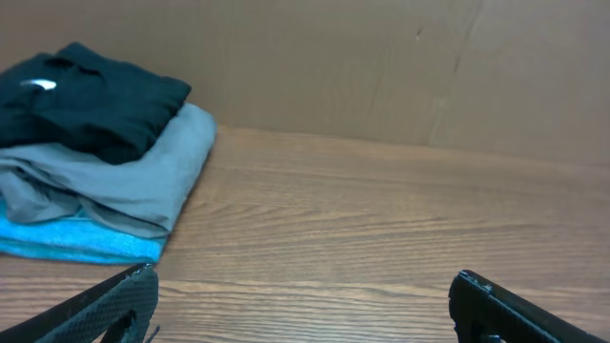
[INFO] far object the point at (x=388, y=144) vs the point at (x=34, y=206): the point at (x=388, y=144)
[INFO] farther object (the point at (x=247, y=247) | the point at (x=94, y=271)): the point at (x=247, y=247)
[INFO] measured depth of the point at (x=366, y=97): 0.601 m
